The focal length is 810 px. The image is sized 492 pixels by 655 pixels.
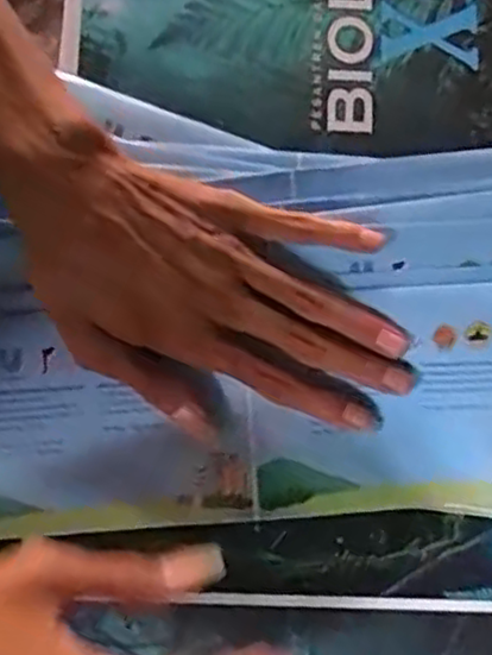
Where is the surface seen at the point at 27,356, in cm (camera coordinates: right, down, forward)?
(-10.2, 1.4, 38.2)

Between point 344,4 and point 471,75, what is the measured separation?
0.263 feet

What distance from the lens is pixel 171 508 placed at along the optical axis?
1.271 feet

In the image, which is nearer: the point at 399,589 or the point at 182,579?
the point at 182,579

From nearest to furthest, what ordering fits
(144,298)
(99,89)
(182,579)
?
(182,579) < (144,298) < (99,89)

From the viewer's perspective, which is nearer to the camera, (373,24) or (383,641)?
(383,641)

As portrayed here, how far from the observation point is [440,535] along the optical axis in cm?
38.8

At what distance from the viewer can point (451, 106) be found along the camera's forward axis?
440 mm

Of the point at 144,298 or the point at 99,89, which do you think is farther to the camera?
the point at 99,89

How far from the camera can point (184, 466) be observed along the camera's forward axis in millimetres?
388

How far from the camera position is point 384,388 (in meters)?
0.38

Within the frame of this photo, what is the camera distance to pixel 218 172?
403 millimetres

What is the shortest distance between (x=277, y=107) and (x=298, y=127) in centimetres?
1.6

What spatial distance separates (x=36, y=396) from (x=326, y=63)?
0.23 metres

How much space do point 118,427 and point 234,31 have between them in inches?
8.83

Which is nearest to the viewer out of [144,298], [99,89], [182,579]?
[182,579]

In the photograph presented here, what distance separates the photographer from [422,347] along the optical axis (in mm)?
382

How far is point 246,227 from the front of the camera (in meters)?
0.37

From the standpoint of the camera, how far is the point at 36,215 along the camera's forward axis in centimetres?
35.3

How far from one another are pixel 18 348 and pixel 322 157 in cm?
17.6

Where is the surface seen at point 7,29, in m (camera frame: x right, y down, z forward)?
(-0.101, -0.126, 0.352)

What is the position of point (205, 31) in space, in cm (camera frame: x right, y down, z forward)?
(-2.2, -16.0, 44.7)

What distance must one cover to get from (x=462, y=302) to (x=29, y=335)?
20.4 cm
